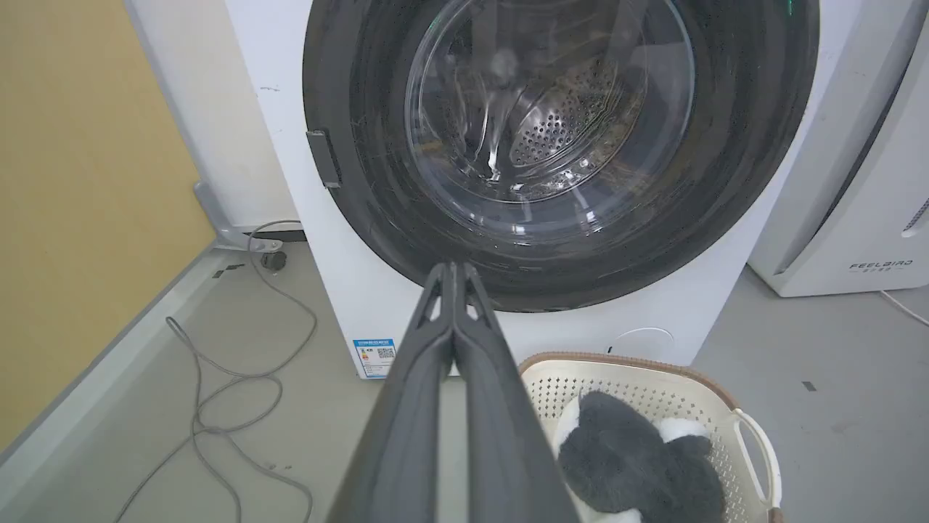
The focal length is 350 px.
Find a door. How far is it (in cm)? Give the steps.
Location: (363, 110)
Opposite edges: (313, 156), (783, 156)
Size in the image = 783 - 313 = 470 px
True size ≈ 48.5 cm
Depth = focal length × true size / size in the image = 350 × 48.5 / 470 = 36.1 cm
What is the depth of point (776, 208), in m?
0.76
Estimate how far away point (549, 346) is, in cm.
59.5
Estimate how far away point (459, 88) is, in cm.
39.5
